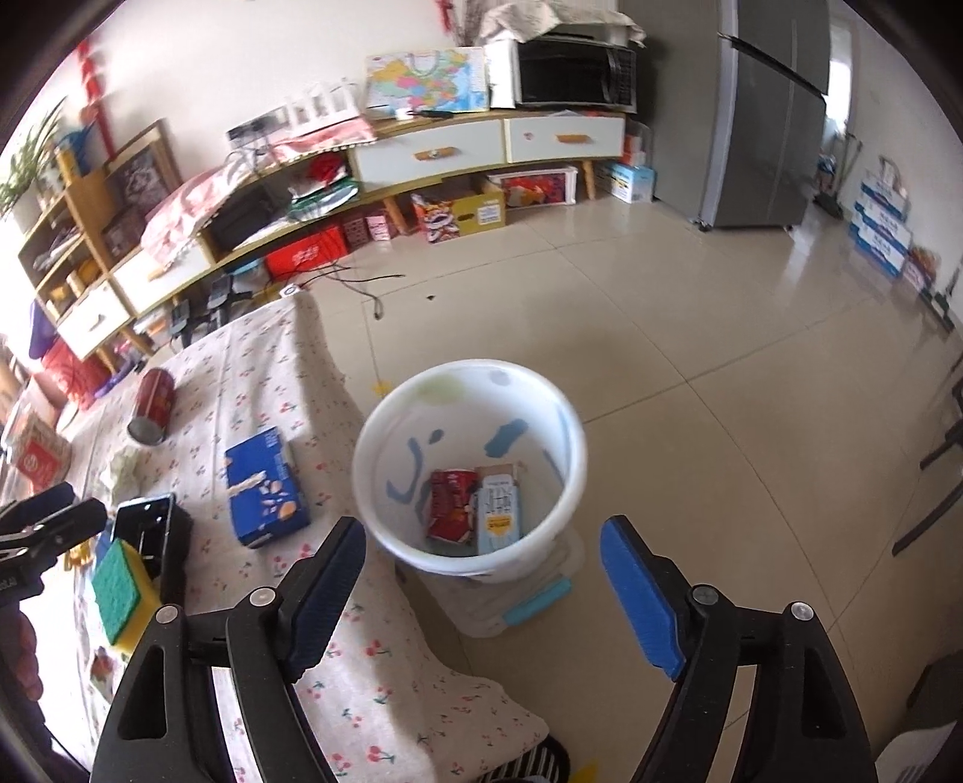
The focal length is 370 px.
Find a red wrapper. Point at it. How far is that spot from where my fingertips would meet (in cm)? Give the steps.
Where the fingertips would meet: pixel (487, 526), depth: about 12.9 cm
Red wrapper: pixel (451, 499), depth: about 40.7 cm
Ahead = object depth - fingertip depth = 40.7 - 12.9 = 27.8 cm
Right of the fingertips: about -3.7 cm
Down from the fingertips: about 4.7 cm
Distance = sqrt(ahead^2 + right^2 + down^2) = sqrt(27.8^2 + (-3.7)^2 + 4.7^2) = 28.4 cm
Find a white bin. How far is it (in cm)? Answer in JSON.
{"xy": [374, 421], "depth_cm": 31.5}
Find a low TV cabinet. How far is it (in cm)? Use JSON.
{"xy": [420, 156], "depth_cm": 90.6}
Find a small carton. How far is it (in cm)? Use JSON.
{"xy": [499, 513], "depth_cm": 39.7}
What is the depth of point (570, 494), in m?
0.252
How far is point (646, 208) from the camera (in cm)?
120.9
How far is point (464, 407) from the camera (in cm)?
37.3
